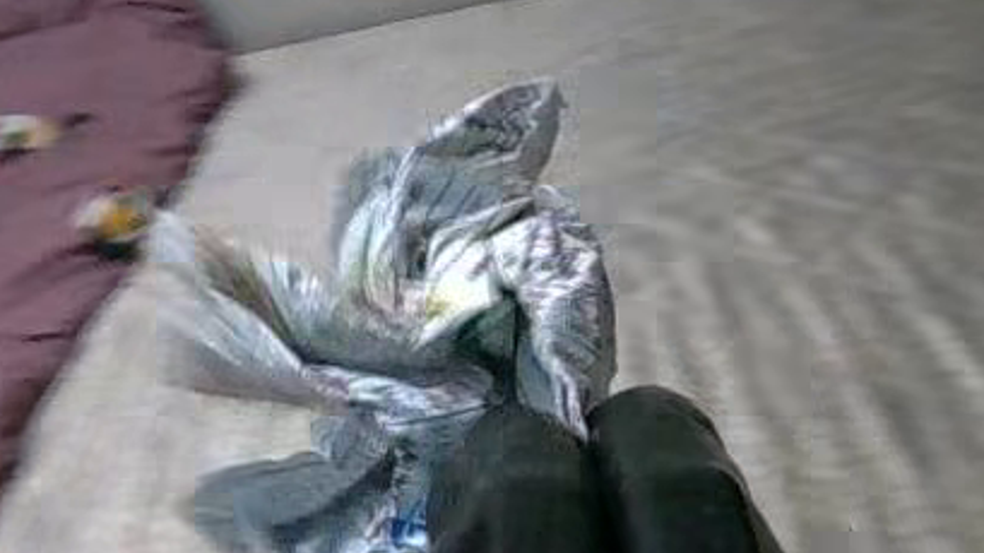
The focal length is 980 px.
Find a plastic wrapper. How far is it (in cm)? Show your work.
Position in the image: (467, 304)
Opposite edges: (201, 489), (608, 384)
Size in the image = √((608 − 201)² + (489 − 384)²) = 420 px
True size ≈ 5.4 cm
Depth = focal length × true size ÷ size in the image = 980 × 5.4 ÷ 420 = 12.6 cm
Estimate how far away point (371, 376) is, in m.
0.126
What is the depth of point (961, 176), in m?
0.791
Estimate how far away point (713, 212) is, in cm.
81.3
